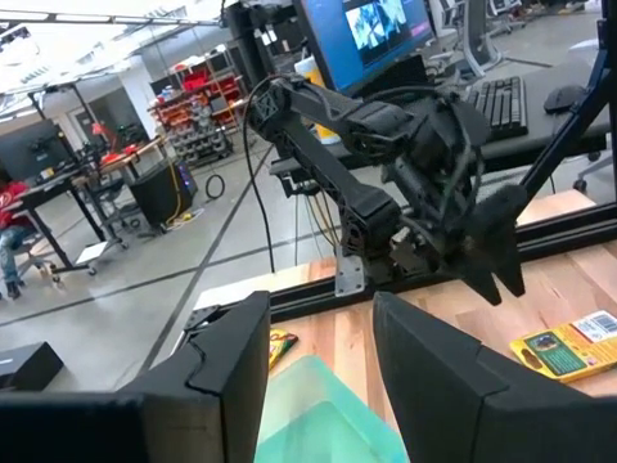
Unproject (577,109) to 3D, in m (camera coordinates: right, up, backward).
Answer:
(0.339, 0.153, -0.543)

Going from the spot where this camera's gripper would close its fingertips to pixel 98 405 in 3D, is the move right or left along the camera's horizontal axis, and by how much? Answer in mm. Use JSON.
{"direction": "left", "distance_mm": 21}

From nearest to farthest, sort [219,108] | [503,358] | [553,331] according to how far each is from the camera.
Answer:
1. [503,358]
2. [553,331]
3. [219,108]

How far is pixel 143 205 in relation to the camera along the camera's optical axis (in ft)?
14.077

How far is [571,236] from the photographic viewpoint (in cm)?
62.4

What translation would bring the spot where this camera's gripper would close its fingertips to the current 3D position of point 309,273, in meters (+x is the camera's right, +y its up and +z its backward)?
(-0.004, -0.062, -0.704)

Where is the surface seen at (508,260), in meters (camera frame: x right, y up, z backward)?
(0.214, -0.031, -0.459)

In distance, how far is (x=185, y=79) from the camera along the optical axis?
17.340 feet

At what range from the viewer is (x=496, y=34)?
215.11 inches

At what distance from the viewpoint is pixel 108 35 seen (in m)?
5.009

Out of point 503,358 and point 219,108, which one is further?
point 219,108

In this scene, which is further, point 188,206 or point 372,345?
point 188,206

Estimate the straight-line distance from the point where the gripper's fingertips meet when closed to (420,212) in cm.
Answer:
41.6

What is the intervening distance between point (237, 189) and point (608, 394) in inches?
175.28

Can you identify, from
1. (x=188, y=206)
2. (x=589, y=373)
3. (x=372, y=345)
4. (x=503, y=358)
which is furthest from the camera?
(x=188, y=206)

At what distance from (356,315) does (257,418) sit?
586 mm

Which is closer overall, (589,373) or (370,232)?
(589,373)

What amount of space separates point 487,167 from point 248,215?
3060 mm

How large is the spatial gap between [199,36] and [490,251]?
18.844ft

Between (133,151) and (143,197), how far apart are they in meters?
0.829

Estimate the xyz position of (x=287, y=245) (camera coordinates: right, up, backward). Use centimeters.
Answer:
(-15.6, -9.7, -297.7)

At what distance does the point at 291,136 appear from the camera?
679 mm

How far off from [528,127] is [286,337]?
67.7cm

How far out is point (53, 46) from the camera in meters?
4.799

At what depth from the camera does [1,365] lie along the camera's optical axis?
2.282m

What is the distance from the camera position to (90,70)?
5.024 metres

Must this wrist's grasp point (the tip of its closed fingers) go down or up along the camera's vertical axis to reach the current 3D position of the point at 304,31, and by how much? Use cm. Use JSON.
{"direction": "up", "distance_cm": 43.0}
